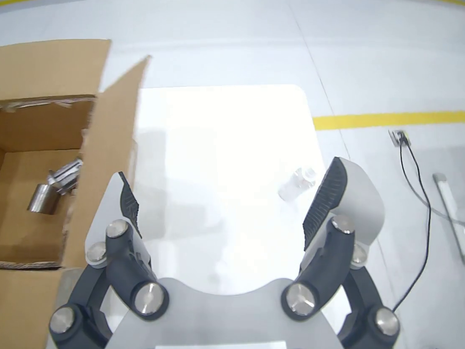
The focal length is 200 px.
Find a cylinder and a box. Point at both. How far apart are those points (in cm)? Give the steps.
Cylinder: pixel (45, 198), depth ≈ 35.6 cm
Box: pixel (39, 110), depth ≈ 30.0 cm
Gap in the image plane ≈ 15.4 cm
Depth gap = 35.6 − 30.0 = 5.6 cm
Distance = √(gap in the image plane² + depth gap²) = √(15.4² + 5.6²) = 16.4 cm
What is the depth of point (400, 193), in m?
1.02
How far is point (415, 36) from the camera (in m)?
1.67
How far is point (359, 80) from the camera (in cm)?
137.8
